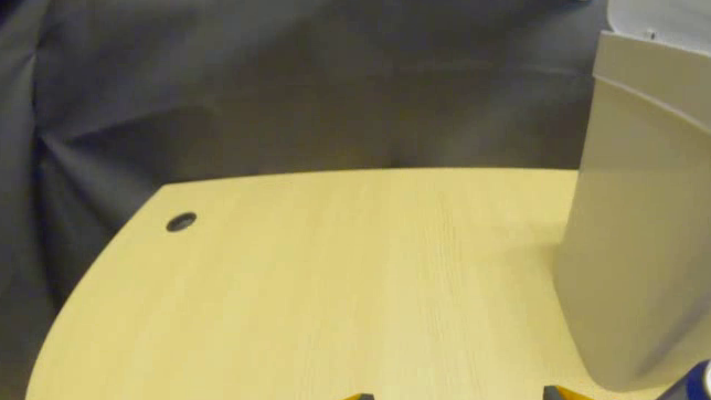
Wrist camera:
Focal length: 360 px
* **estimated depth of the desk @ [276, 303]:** 38.1 centimeters
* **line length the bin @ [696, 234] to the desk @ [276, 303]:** 39.3 centimeters
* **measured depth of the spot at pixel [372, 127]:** 65.6 centimeters
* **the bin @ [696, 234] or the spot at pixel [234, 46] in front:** the bin @ [696, 234]
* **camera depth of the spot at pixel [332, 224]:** 53.2 centimeters
